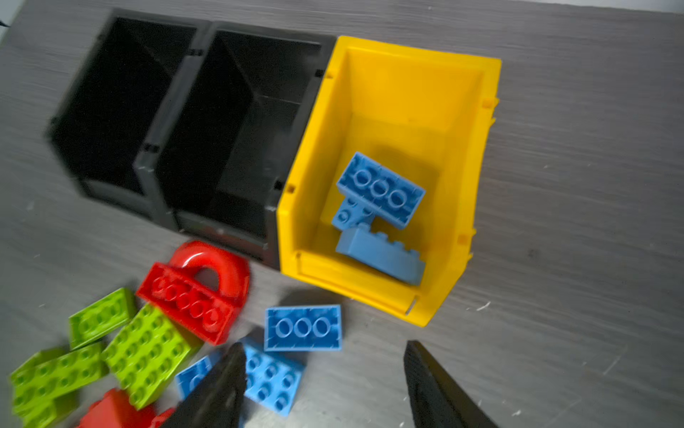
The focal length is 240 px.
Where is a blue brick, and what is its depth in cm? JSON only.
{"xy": [300, 327], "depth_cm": 20.3}
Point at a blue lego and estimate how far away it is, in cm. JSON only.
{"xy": [381, 190], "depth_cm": 19.9}
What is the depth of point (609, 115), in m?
0.223
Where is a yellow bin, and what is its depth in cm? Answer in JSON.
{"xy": [404, 106], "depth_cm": 22.0}
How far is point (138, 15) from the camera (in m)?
0.236
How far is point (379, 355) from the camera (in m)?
0.204
